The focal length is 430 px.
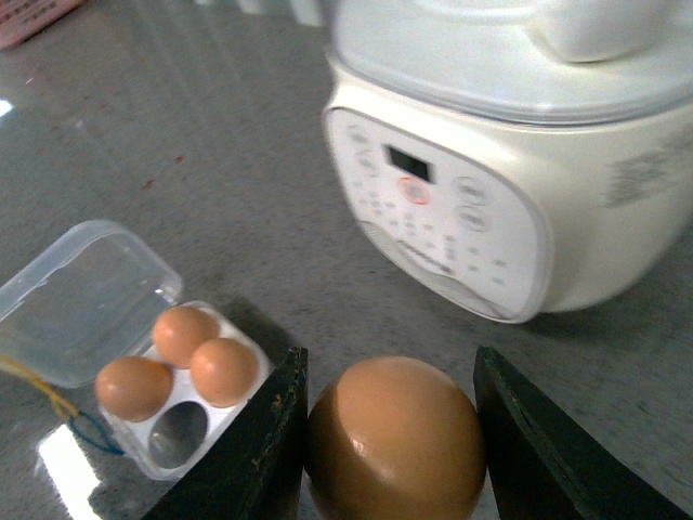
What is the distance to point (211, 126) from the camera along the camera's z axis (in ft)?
1.792

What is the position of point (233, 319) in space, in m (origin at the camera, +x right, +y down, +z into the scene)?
(-0.094, 0.044, 0.354)

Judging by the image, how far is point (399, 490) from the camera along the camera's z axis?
3.02 inches

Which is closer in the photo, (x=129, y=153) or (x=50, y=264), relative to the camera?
(x=50, y=264)

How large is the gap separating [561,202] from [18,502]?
15.78 inches

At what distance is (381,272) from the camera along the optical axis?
13.39 inches

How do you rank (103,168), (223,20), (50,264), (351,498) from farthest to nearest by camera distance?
(223,20), (103,168), (50,264), (351,498)

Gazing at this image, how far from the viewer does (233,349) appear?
0.272 meters

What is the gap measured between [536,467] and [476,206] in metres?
0.140

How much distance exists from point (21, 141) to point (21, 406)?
51.8 centimetres

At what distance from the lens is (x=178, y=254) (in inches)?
16.53

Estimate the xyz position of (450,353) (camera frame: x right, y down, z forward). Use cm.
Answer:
(6.9, 5.9, 28.7)

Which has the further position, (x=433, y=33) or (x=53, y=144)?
(x=53, y=144)

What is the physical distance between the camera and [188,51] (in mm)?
712

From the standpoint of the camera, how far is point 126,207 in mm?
492

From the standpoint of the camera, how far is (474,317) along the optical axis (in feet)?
0.974

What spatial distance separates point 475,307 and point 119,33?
0.952 metres

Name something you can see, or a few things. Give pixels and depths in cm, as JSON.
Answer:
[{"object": "egg", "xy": [394, 440], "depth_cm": 8.0}]
